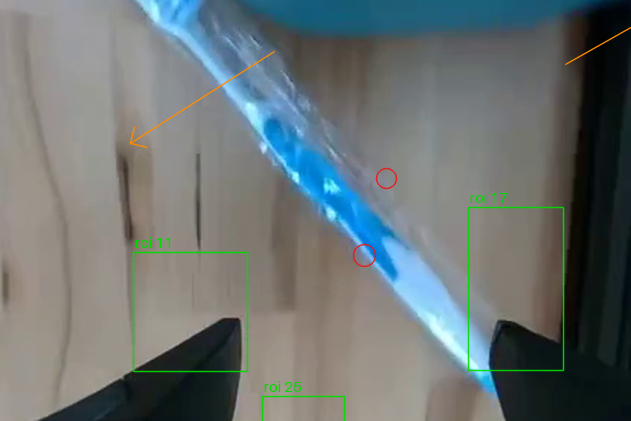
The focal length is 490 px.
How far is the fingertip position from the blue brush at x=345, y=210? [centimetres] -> About 5.6 cm.
